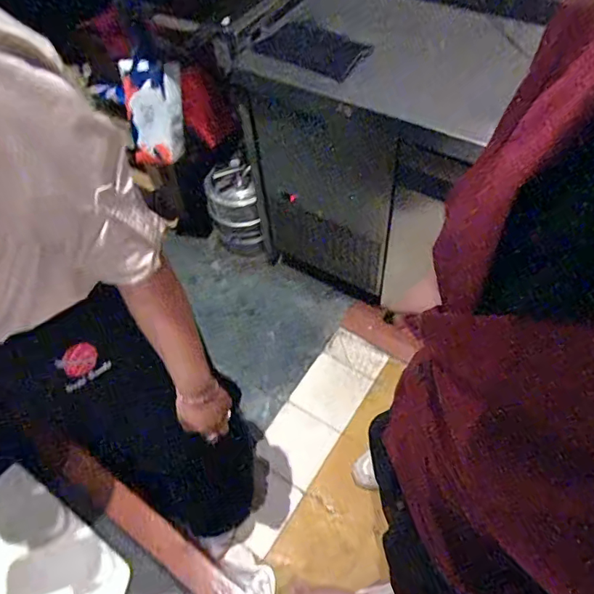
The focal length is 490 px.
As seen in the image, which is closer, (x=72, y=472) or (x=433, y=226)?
(x=72, y=472)

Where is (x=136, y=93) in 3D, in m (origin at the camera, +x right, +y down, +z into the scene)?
(-0.470, -0.595, 1.439)

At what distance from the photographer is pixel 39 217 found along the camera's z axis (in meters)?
0.475

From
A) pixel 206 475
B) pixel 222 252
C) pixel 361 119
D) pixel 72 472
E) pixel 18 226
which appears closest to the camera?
pixel 18 226

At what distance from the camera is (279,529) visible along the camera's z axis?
1.327 m

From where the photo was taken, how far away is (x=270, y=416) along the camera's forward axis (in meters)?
1.533

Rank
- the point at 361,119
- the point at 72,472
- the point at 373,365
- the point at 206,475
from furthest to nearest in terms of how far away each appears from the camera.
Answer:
1. the point at 373,365
2. the point at 206,475
3. the point at 361,119
4. the point at 72,472

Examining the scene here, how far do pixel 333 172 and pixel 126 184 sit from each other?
0.932 m

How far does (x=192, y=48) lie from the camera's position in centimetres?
141.7

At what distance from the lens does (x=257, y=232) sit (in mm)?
1811

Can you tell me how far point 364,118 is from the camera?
111.7cm

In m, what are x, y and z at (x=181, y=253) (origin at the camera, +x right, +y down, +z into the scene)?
(-0.448, -0.168, 1.918)

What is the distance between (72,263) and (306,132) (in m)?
0.899

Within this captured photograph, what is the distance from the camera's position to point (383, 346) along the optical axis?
1.673 m

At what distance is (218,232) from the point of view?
1.938 meters

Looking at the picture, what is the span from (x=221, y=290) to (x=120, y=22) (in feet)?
2.950

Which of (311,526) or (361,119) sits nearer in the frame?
(361,119)

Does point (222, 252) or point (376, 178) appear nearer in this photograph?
point (376, 178)

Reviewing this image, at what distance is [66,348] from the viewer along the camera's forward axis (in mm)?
606

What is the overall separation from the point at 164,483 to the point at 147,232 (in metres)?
1.037

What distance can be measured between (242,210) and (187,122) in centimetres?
34.3

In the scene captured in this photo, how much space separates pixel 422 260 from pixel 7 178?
1.161 meters

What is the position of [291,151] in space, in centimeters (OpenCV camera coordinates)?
(-1.6, -41.7, 141.0)
